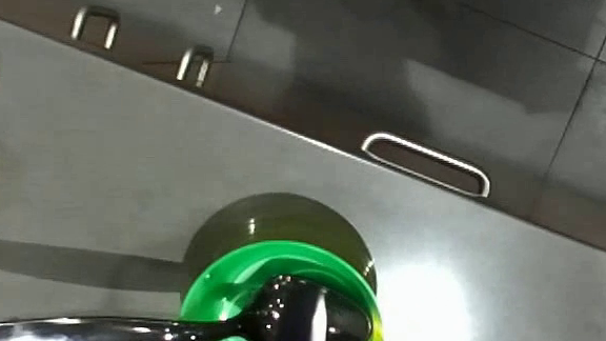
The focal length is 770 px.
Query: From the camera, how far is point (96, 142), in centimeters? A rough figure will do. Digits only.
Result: 48
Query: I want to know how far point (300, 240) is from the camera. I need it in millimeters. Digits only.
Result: 477
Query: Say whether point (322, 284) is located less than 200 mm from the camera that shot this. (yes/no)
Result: no
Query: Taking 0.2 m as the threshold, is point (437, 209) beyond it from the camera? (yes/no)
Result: yes
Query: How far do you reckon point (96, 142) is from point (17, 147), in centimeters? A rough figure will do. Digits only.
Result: 5
